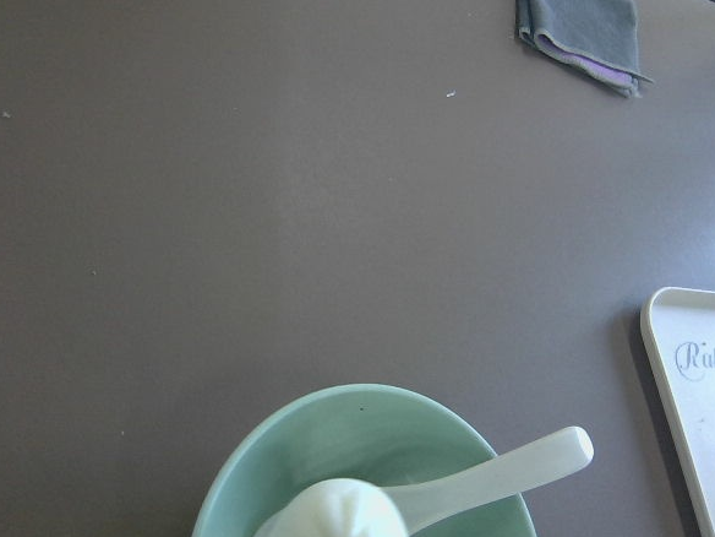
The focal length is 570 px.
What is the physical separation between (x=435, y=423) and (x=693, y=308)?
0.26m

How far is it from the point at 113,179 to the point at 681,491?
36.2cm

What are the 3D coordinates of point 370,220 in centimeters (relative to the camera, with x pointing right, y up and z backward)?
(0.8, 2.9, -33.6)

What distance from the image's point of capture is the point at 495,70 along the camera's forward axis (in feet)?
1.46

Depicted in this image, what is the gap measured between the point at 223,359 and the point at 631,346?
261 mm

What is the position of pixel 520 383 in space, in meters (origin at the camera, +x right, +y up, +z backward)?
(0.093, -0.065, -0.324)

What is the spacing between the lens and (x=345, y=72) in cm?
38.3

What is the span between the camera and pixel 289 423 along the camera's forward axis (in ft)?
0.71

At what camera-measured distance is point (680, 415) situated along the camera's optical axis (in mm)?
338

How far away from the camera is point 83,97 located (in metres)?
0.30

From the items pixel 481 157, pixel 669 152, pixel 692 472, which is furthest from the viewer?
pixel 669 152

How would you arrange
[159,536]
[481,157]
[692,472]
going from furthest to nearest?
[481,157]
[692,472]
[159,536]

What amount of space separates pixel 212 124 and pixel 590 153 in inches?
11.38

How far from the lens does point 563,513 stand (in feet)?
0.97

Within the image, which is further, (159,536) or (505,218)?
(505,218)

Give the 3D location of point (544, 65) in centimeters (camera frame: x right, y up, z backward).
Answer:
(15.5, 16.8, -47.4)

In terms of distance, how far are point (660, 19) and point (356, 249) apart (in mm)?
482

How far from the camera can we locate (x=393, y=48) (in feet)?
1.35

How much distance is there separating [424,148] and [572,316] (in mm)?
145

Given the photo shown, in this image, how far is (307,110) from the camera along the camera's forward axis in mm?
356

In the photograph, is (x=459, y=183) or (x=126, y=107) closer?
(x=126, y=107)

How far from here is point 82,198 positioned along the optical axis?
0.28 metres

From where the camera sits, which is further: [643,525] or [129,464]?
[643,525]
